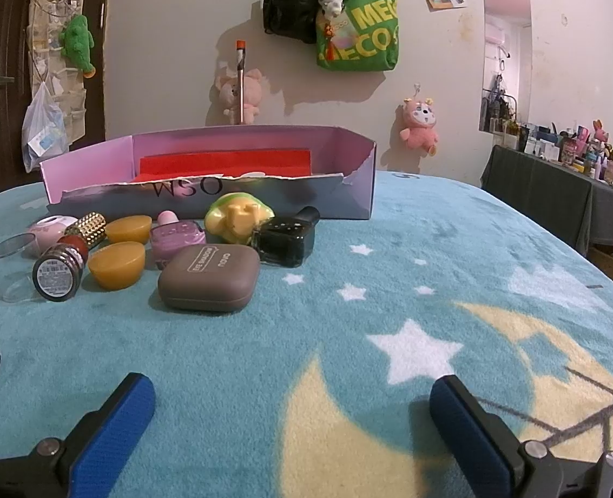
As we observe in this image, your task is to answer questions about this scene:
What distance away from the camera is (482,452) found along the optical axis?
6.5 centimetres

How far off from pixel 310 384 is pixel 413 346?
0.166 ft

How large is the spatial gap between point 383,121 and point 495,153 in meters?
0.558

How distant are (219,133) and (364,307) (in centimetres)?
37.8

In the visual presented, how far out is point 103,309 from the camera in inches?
5.93

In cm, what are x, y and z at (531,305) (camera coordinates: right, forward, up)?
(13.5, 16.4, -3.0)

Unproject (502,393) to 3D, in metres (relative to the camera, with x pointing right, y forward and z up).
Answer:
(0.080, 0.107, -0.056)

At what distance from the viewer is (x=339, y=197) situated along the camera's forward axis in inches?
10.68

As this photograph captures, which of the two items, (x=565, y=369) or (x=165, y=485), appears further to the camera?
(x=565, y=369)

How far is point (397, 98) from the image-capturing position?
4.273 ft

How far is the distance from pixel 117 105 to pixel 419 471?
5.483 feet

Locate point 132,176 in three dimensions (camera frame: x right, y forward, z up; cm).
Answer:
(-25.9, 44.5, 11.6)

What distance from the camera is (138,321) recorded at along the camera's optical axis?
144 millimetres

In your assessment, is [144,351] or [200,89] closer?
[144,351]

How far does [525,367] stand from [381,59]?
50.48 inches

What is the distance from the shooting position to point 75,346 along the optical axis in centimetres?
12.2

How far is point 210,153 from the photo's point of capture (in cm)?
44.9

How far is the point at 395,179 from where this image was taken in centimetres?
46.8

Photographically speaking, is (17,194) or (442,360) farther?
(17,194)

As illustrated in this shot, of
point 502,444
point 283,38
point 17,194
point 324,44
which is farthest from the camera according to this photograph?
point 283,38

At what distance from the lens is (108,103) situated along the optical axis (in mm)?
1252

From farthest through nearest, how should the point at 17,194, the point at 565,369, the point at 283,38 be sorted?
1. the point at 283,38
2. the point at 17,194
3. the point at 565,369

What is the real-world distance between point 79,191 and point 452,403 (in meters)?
0.304
